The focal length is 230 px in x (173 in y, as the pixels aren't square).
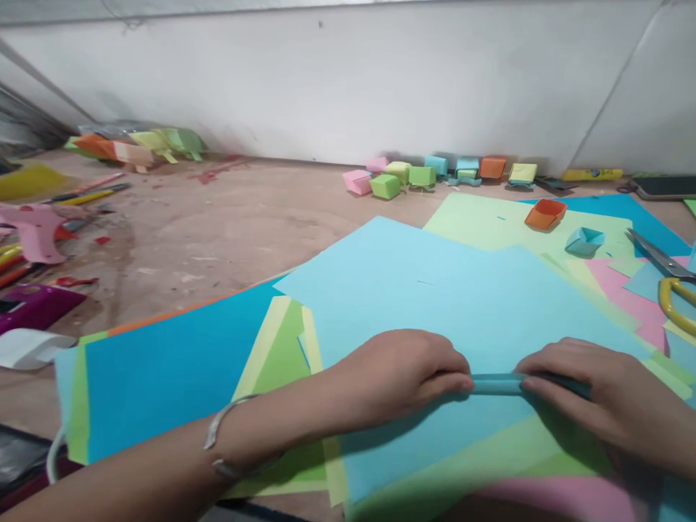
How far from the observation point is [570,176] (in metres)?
0.32

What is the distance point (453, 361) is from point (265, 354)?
204 millimetres

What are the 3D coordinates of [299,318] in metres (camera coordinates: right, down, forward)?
(-0.050, 0.088, 0.301)

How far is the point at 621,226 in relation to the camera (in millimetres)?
231

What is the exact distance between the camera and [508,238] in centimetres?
28.0

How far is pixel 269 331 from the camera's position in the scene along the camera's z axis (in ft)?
1.00

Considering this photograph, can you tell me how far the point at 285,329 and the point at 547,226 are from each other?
38.5 centimetres

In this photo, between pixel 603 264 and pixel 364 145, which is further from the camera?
pixel 364 145

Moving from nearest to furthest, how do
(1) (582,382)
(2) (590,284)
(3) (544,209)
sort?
1. (1) (582,382)
2. (2) (590,284)
3. (3) (544,209)

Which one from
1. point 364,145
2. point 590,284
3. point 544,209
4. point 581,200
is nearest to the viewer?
point 590,284

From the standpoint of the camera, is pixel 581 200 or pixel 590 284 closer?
pixel 590 284

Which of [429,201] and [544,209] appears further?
[429,201]

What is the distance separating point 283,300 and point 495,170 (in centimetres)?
42.9

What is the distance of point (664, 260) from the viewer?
17.5 centimetres

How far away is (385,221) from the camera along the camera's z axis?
37.8 cm

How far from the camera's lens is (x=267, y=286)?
35.8 centimetres

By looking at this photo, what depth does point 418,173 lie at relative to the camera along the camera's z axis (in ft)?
1.29

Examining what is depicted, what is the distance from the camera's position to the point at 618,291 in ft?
0.60

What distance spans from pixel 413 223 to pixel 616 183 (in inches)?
15.89

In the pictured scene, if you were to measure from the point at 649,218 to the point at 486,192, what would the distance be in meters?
0.26

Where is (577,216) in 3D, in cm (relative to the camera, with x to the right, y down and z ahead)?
(35.3, -9.7, 26.9)

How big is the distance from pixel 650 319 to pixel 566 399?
174 mm

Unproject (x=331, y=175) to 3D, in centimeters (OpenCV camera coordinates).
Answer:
(-3.0, -24.7, 54.4)
